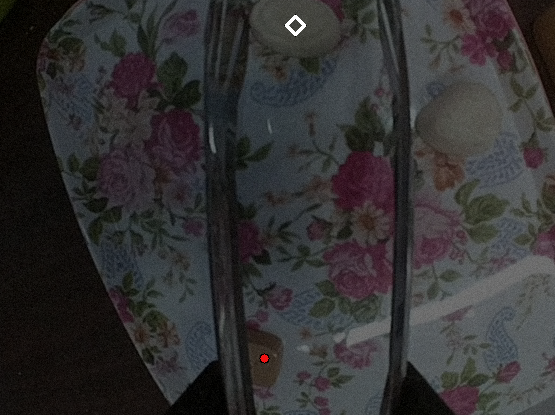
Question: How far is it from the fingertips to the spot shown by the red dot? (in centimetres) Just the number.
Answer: 6.5

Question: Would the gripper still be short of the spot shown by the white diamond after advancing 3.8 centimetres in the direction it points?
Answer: Yep.

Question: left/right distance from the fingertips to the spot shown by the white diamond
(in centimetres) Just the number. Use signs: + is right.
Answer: -0.6

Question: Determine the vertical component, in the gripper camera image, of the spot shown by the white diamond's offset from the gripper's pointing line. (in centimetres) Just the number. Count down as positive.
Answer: -9.2

